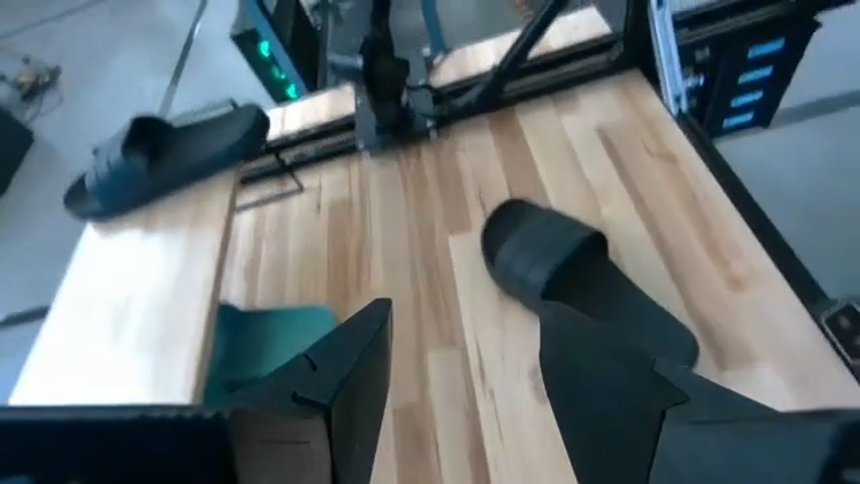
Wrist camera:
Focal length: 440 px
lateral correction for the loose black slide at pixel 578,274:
right
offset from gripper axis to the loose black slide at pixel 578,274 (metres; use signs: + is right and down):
0.13, 0.12
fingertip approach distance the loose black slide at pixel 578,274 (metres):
0.30
